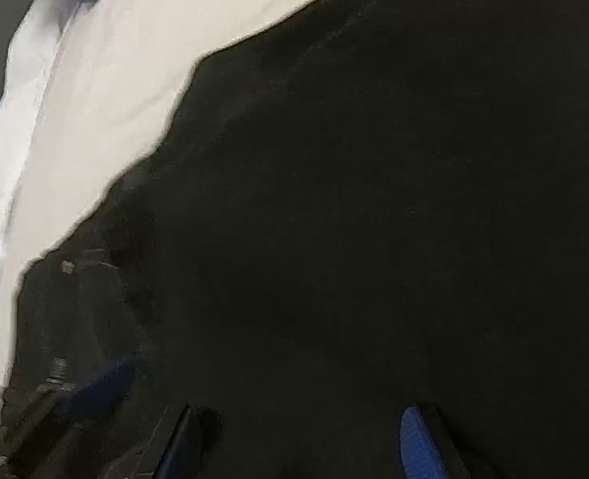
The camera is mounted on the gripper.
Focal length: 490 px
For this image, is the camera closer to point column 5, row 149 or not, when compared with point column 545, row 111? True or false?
False.
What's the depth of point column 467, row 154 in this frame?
Approx. 126 mm.
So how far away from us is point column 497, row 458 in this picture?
Approx. 99 mm.
